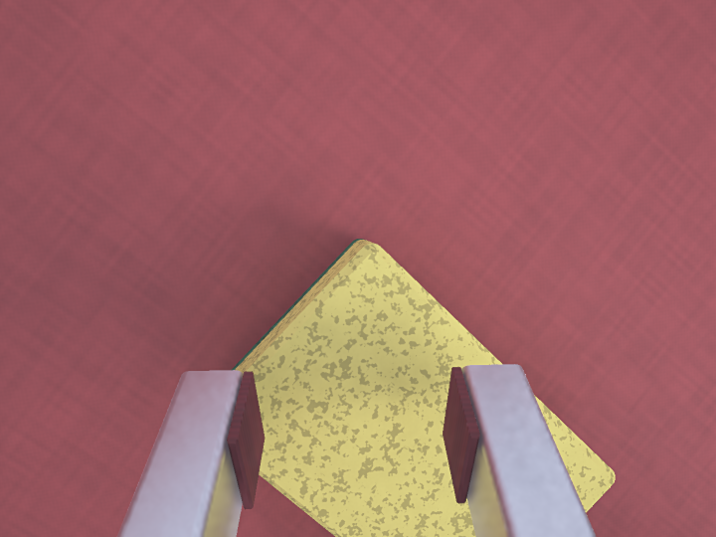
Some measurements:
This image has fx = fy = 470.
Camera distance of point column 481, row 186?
About 14.2 centimeters from the camera.
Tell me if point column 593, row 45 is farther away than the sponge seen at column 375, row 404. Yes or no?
yes
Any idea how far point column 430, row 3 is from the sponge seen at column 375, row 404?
Looks like 11.2 centimeters.
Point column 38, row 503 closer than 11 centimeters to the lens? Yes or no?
no
